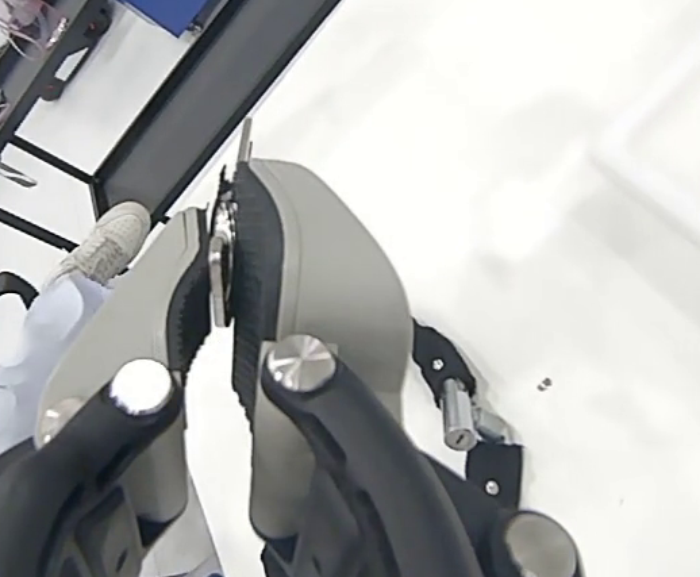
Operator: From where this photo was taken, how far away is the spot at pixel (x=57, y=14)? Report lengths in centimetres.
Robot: 109
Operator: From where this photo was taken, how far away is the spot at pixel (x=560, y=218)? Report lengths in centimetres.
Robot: 46
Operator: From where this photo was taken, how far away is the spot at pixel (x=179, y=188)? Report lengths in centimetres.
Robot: 119
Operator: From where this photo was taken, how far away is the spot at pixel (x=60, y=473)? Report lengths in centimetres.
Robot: 7
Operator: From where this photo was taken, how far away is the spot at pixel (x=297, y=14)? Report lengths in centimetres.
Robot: 118
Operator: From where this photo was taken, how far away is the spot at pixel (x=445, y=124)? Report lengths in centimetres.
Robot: 56
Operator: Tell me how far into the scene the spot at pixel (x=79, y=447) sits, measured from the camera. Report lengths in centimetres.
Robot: 8
